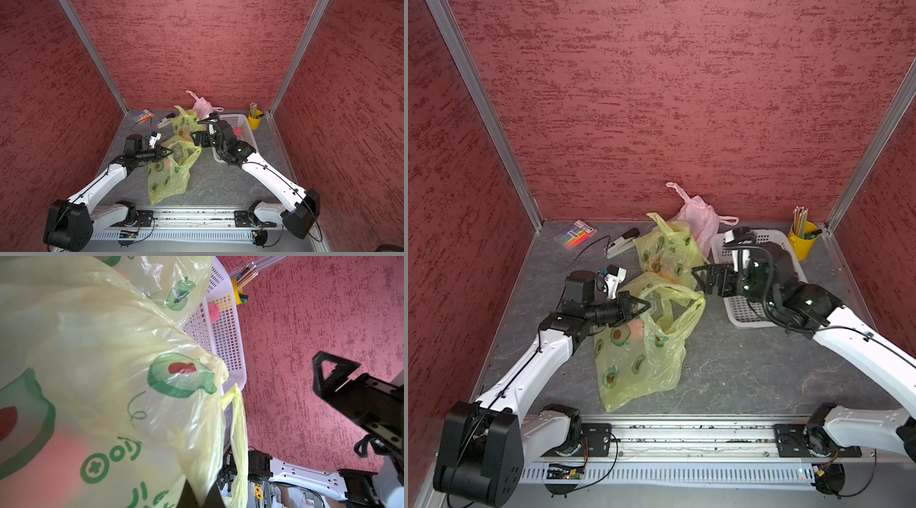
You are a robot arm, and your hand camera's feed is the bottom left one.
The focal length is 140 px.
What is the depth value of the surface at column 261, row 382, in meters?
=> That's 0.751 m.
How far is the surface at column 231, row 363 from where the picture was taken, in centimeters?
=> It's about 54.4 cm away.
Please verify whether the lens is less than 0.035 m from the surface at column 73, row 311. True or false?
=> false
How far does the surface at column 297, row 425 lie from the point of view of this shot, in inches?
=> Close to 27.3 in.
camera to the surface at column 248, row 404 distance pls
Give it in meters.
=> Depth: 0.798 m.
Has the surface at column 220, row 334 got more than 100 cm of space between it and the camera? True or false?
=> false
